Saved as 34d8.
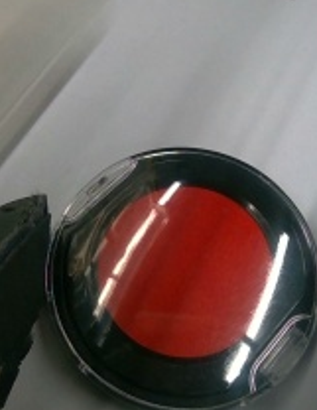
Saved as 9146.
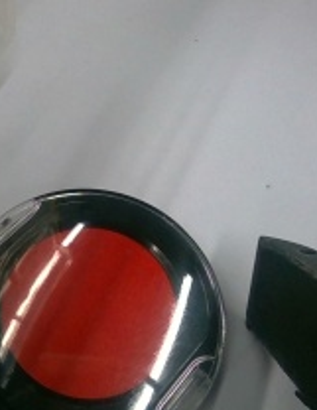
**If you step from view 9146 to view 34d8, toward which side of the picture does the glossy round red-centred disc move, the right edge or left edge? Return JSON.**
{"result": "right edge"}

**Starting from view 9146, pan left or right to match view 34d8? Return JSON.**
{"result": "left"}

